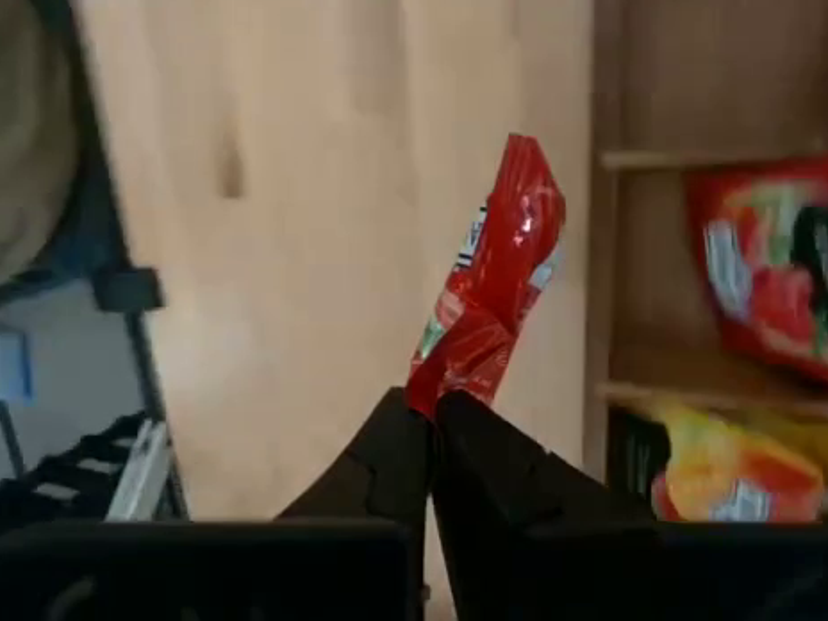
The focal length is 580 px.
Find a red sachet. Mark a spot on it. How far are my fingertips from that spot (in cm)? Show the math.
Where the fingertips would meet: at (424, 401), depth ~ 10.9 cm
Red sachet: at (505, 257), depth ~ 10.5 cm
Forward = object depth - fingertip depth = 10.5 - 10.9 = -0.4 cm
Right of the fingertips ~ 1.5 cm
Down from the fingertips ~ -2.7 cm
Distance = sqrt(forward**2 + right**2 + down**2) = sqrt((-0.4)**2 + 1.5**2 + (-2.7)**2) = 3.1 cm
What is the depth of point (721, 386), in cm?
21.9
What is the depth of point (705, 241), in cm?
21.0
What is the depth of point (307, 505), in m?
0.061
